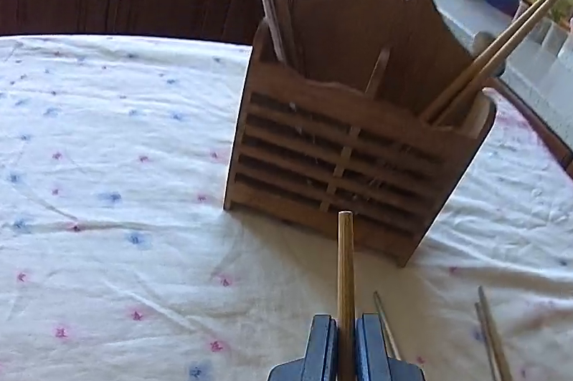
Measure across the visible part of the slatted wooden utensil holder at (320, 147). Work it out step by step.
True size ≈ 14.4 cm
Edge pixels: (248, 68), (481, 143)
Apparent size = √((481 − 248)² + (143 − 68)²) = 245 px
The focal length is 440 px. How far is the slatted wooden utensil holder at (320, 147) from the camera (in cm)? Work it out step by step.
Distance = focal length × true size / apparent size = 440 × 14.4 / 245 = 25.9 cm
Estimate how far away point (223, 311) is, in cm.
24.5
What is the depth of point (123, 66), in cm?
40.0
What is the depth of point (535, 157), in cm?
56.3
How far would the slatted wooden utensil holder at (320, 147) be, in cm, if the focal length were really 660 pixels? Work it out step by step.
Distance = focal length × true size / apparent size = 660 × 14.4 / 245 = 38.8 cm
